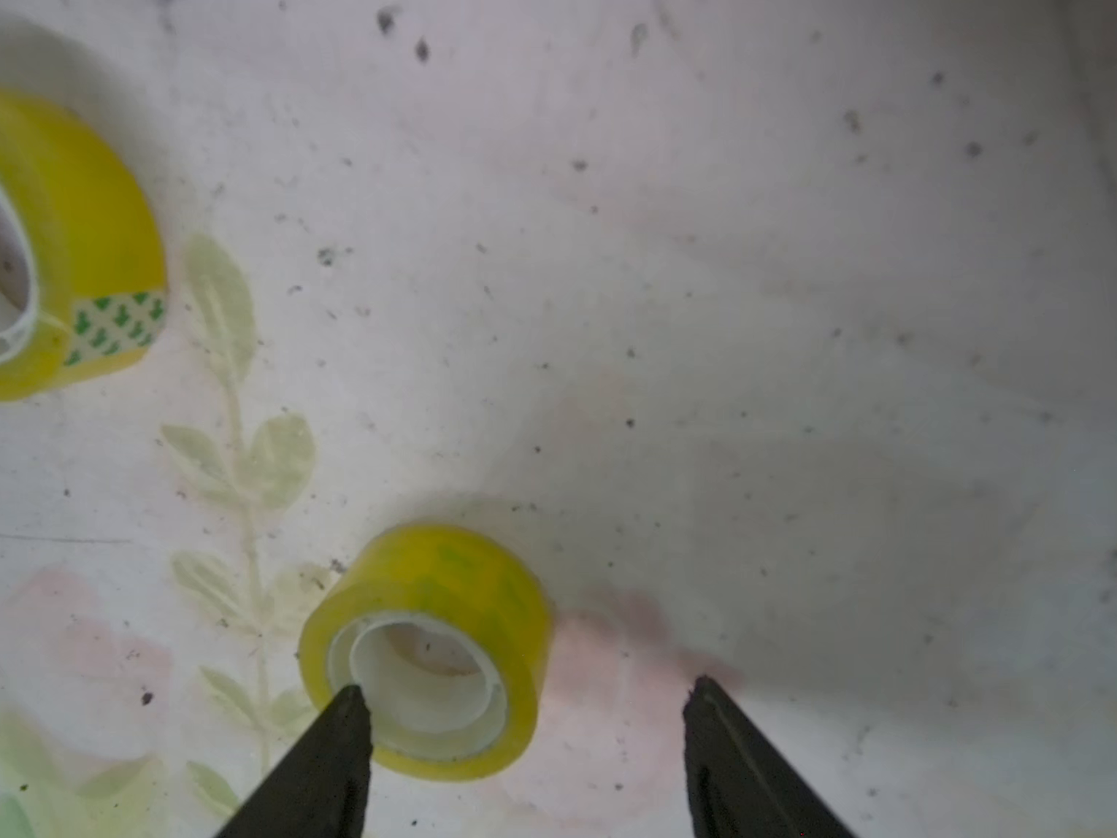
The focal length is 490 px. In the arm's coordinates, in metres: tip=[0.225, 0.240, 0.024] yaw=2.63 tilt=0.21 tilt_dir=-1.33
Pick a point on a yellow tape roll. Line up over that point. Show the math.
Yellow tape roll: at (85, 205)
Where the gripper would land: (526, 709)
Error right in the picture ≈ -0.073 m
Error up in the picture ≈ 0.085 m
Picture right, in the arm's axes = (cos(yaw), sin(yaw)) = (cos(2.63), sin(2.63)) = (-0.872, 0.490)
Picture up, in the arm's axes = (-sin(yaw), cos(yaw)) = (-0.490, -0.872)
Move = error right · picture right + error up · picture up = -0.073 · (-0.872, 0.490) + 0.085 · (-0.490, -0.872) = (0.022, -0.110) m
New position = tip + move = (0.225, 0.240) + (0.022, -0.110) = (0.247, 0.130) m
Distance to move = √(0.022² + (-0.110)²) = 0.112 m
Already lined up (within 0.02 m)? 0.112 ≥ 0.02, so no
